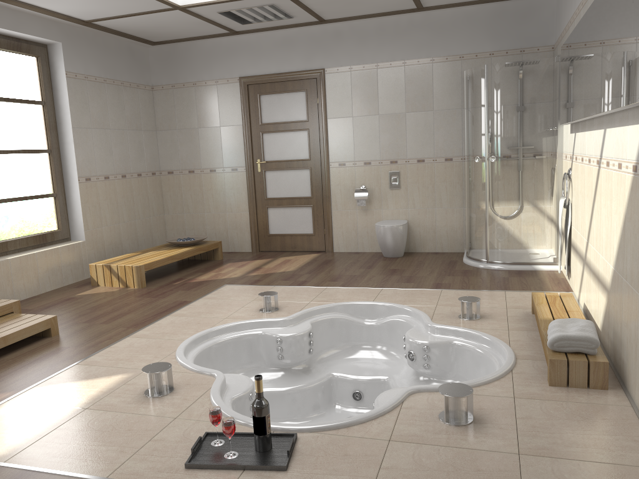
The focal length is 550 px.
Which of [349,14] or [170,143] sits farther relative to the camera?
[170,143]

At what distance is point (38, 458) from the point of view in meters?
2.28

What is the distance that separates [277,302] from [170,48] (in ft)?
13.5

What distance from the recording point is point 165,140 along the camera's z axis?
23.2 ft

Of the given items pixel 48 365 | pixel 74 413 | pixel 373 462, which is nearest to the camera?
pixel 373 462

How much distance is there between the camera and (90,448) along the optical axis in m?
2.33

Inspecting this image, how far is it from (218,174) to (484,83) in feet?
11.1

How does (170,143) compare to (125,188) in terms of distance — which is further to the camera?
(170,143)

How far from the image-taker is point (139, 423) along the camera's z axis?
2535 mm

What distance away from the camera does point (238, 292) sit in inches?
193

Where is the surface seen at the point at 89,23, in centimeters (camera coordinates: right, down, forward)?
(-231, -217, 555)

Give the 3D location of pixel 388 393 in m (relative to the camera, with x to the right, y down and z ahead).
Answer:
(0.35, 0.78, 2.81)

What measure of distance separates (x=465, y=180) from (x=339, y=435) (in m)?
3.81

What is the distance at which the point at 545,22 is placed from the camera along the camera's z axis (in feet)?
18.3

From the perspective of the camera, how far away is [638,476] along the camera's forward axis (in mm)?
1936

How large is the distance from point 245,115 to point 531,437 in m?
5.31

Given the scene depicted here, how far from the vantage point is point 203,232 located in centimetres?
712

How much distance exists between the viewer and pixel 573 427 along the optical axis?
2291 millimetres

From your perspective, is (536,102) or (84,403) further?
(536,102)

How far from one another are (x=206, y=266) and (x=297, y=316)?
2.44m

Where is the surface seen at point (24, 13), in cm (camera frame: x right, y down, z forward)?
(-272, -209, 510)

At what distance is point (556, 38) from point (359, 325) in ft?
11.5

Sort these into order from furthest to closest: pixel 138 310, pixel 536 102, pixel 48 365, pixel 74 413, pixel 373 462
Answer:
pixel 536 102 > pixel 138 310 > pixel 48 365 > pixel 74 413 > pixel 373 462
